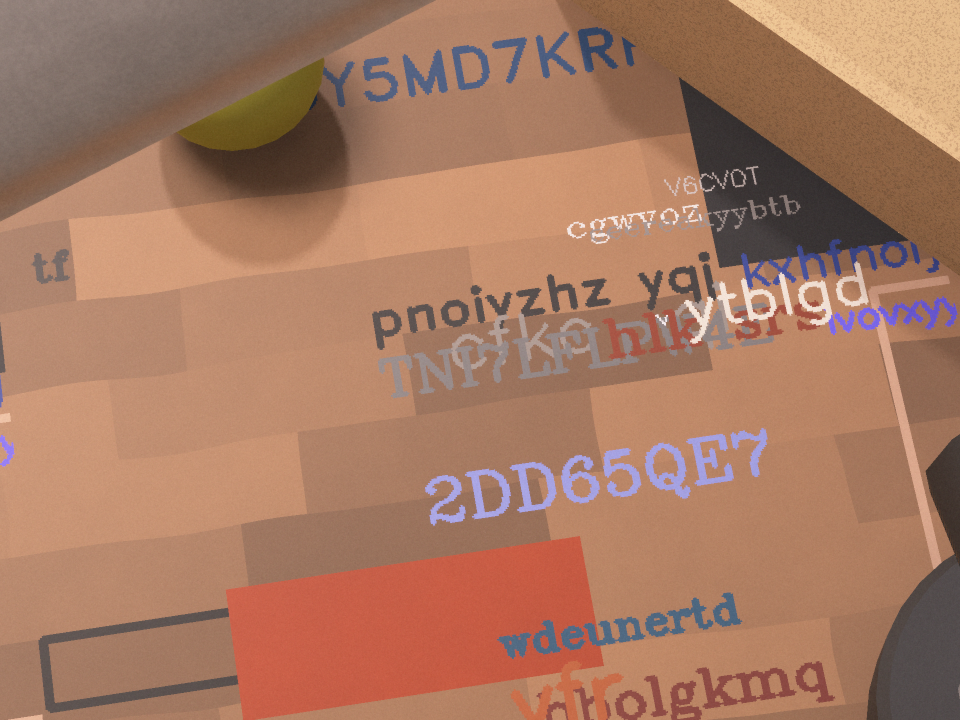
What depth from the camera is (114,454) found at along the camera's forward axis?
1082 mm

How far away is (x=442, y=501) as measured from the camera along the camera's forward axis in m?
1.07

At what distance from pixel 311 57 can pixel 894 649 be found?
652mm

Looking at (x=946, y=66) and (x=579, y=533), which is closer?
(x=579, y=533)

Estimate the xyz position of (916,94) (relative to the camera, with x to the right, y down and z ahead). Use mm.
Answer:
(166, -101, 1138)

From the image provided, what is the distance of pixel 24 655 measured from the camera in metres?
1.05

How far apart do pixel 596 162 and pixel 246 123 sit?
0.14m

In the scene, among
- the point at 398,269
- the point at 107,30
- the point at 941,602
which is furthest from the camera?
the point at 398,269

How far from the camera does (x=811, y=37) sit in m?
1.07

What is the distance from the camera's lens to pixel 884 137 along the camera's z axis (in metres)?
1.07

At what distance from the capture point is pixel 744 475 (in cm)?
107.9

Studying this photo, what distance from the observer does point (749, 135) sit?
3.722 feet

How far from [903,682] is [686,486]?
0.11 metres

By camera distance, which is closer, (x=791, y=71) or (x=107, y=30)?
(x=107, y=30)

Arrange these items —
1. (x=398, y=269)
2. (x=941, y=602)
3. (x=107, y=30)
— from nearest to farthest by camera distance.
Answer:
1. (x=107, y=30)
2. (x=941, y=602)
3. (x=398, y=269)

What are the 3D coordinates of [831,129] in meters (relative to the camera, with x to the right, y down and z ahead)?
(0.128, -0.084, 1.093)

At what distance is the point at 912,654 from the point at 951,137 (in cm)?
18.2

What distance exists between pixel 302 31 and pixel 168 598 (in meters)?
0.69

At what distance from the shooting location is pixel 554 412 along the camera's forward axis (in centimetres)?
108.9

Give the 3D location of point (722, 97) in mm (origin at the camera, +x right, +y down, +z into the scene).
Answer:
(92, -99, 1133)

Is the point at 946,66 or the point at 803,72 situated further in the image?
the point at 946,66

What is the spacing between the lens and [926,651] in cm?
101.6

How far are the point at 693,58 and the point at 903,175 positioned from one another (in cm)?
9.6
